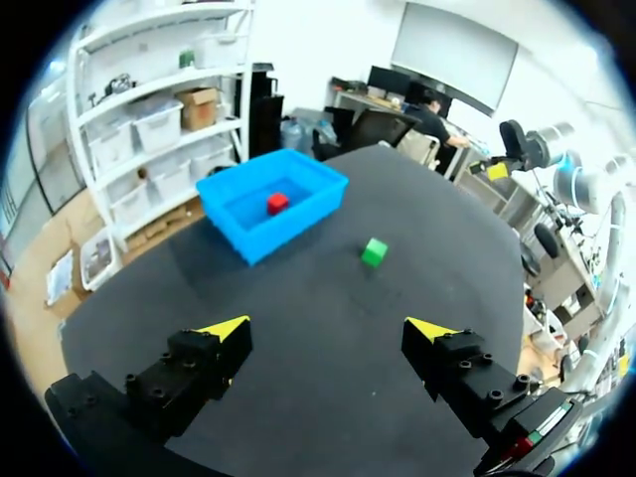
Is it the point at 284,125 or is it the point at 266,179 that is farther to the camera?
the point at 284,125

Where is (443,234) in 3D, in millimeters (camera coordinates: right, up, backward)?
(282, 22, -452)

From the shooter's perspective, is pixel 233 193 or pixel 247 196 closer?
pixel 233 193

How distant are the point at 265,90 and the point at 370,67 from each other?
1.88m

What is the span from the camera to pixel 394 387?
21.4 centimetres

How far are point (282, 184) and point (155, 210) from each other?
1193 millimetres

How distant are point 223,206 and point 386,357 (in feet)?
1.24

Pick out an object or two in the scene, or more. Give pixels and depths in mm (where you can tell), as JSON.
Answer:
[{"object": "green cube", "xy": [375, 253], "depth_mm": 330}, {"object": "red cube", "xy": [276, 204], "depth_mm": 356}, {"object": "box", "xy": [243, 229]}]

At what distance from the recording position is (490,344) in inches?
10.55

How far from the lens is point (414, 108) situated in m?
1.55

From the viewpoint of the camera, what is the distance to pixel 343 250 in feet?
1.17

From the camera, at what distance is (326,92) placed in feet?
6.78

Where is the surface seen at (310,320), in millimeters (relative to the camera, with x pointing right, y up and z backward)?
(-22, -101, -262)

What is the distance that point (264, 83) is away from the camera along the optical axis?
1.31 metres

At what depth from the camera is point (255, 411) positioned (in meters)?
0.17

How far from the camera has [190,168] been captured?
47.50 inches

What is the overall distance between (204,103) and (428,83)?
9.803 ft

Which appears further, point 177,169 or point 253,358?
point 177,169
